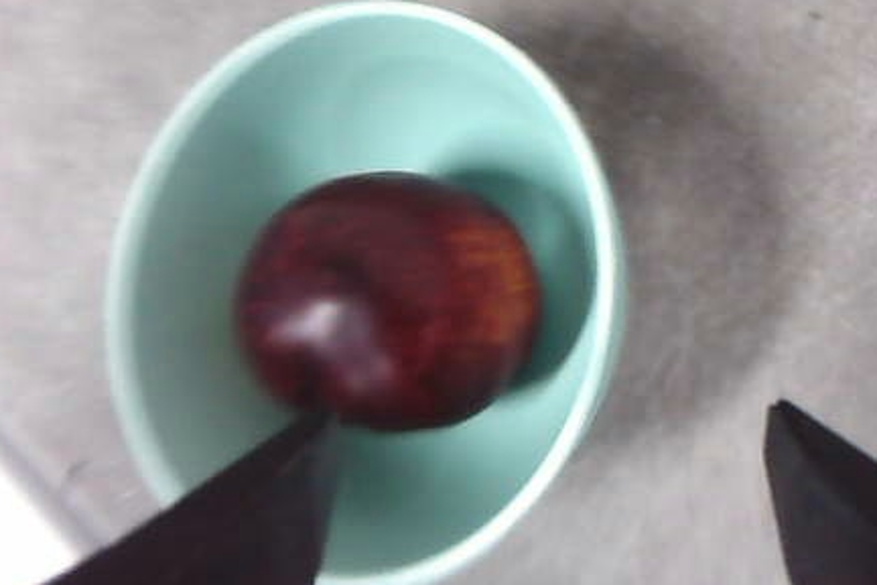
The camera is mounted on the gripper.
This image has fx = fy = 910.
Is the bowl at (187, 258) beyond where the jaws end up after a 5 cm advance along their pointing direction?
Answer:
yes
Is the plum at (388, 301) beyond where the jaws end up after a 10 cm advance along their pointing direction?
Answer:
no
Which way should the end effector shift to line up with the bowl at (187, 258), left or right?
Answer:
left
Does the ray from the fingers go within 2 cm of the plum at (388, 301)?
Answer:
no
